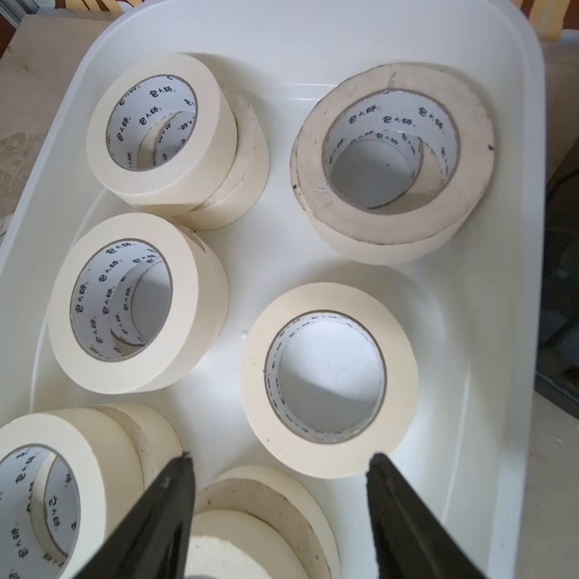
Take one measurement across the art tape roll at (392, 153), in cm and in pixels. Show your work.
True span: about 11.8 cm
Edges: (308, 215), (483, 107)
Apparent span = sqrt((483 - 308)^2 + (215 - 107)^2) = 206 px
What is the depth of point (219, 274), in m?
0.265
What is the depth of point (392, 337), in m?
0.209
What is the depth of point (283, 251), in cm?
28.1
